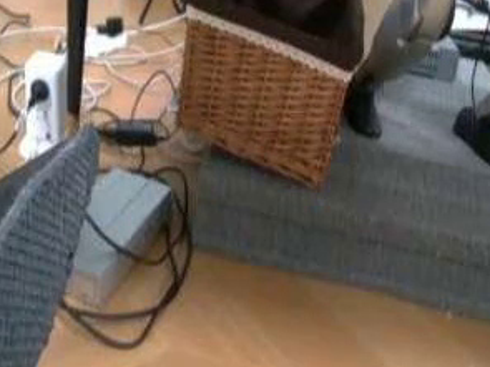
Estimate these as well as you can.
- What's the physical length of the wicker basket at (261,95), in meters?
= 0.291
- What depth would a depth sensor at the camera report for the wicker basket at (261,95), in meters?
= 0.964
